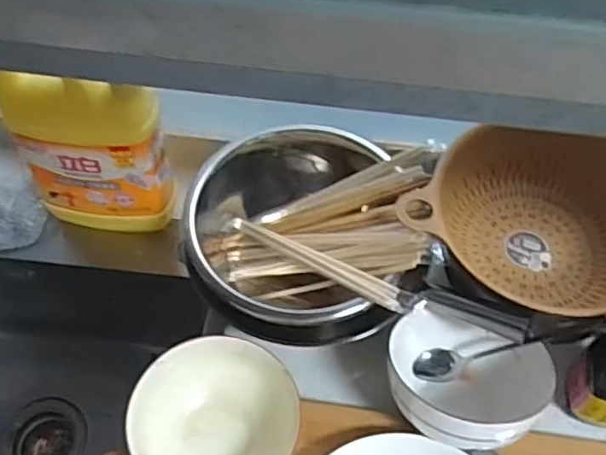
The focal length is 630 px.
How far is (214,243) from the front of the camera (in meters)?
0.689

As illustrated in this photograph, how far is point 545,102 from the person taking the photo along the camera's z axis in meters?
0.250

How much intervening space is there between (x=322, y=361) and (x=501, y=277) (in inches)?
8.17

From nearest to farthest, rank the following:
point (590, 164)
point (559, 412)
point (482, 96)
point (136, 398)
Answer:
1. point (482, 96)
2. point (136, 398)
3. point (559, 412)
4. point (590, 164)

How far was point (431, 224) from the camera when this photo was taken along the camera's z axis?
59.0 cm

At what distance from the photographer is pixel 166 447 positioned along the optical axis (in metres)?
0.580

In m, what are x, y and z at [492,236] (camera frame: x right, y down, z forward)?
(0.207, 0.009, 0.677)

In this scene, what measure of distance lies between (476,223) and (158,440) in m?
0.396

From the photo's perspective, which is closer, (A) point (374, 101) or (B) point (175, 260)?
(A) point (374, 101)

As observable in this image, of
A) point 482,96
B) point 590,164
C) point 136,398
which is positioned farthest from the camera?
point 590,164

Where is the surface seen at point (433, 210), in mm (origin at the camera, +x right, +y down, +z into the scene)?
(125, -16, 597)

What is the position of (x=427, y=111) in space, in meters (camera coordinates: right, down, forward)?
(0.051, -0.048, 0.259)

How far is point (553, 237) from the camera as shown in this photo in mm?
675

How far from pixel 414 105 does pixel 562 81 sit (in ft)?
0.196

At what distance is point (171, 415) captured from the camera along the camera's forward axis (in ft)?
1.912

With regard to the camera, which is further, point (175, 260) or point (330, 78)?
point (175, 260)

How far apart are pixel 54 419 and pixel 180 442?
0.333 m

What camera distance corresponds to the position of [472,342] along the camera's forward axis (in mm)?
621

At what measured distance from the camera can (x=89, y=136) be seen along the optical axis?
0.609 meters

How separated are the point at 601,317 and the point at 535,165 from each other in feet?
0.657

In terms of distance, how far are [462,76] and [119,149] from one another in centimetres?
44.0

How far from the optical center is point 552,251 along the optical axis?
66.5cm

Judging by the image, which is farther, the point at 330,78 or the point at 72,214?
the point at 72,214
